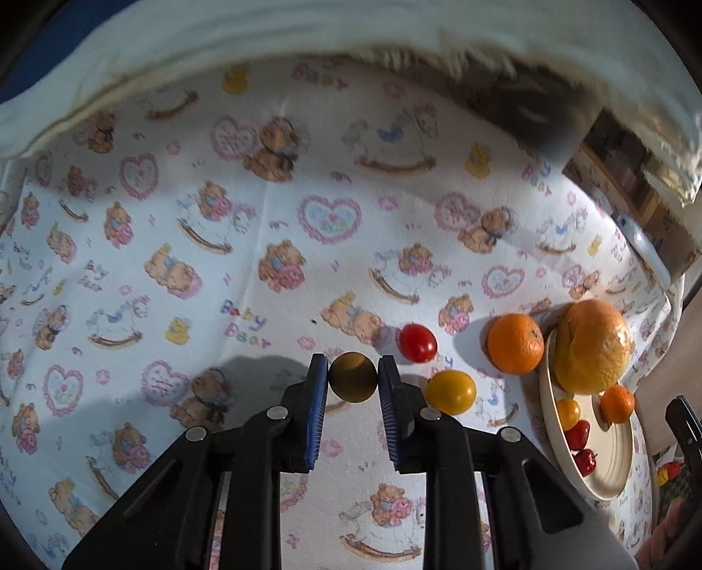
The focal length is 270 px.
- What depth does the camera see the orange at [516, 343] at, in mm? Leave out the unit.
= 166
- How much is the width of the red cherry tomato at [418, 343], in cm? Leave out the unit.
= 2.6
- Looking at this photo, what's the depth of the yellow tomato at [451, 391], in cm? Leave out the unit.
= 13.6
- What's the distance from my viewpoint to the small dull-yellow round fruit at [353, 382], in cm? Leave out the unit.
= 11.6
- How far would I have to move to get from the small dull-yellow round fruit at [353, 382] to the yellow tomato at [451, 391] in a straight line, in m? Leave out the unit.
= 0.061
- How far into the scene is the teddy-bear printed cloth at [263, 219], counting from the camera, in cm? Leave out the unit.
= 15.0
